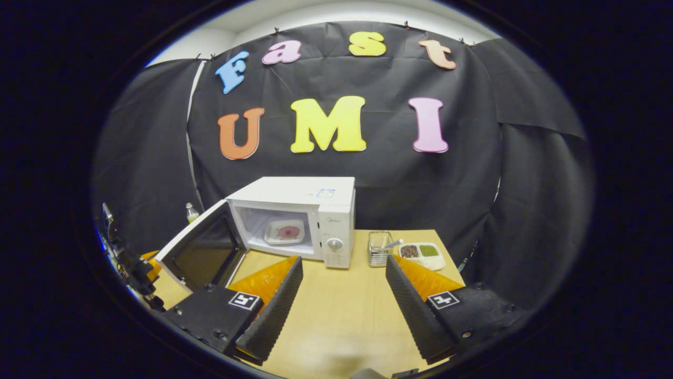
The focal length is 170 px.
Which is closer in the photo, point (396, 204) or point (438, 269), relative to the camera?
point (438, 269)

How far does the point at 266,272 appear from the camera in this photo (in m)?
0.11

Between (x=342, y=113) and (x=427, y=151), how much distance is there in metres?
0.46

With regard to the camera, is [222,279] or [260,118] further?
[260,118]

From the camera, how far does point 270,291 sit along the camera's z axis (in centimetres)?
8.3

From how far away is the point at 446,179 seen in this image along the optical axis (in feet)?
2.33

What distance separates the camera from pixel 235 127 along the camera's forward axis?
0.77 m

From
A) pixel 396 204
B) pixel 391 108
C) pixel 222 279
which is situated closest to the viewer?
pixel 222 279

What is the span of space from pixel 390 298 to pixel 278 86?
3.662 feet

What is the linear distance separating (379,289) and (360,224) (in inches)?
19.62

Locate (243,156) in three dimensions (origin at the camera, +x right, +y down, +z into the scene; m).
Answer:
(-0.548, -0.243, 0.826)

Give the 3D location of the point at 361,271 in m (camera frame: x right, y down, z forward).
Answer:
(0.072, 0.288, 0.488)

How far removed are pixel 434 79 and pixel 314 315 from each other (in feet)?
3.82

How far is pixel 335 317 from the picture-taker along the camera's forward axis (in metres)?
0.31

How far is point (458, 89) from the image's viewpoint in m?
0.52

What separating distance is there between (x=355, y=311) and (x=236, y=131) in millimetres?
1077

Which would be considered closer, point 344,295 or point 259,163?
point 344,295

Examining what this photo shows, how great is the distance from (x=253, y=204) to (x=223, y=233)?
0.17 metres

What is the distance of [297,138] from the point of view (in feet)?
2.54

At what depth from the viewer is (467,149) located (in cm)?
63.0

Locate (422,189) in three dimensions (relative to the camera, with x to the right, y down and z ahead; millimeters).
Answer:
(411, -21, 758)

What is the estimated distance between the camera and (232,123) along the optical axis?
760 millimetres

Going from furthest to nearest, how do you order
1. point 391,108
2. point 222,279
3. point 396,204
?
point 396,204
point 391,108
point 222,279
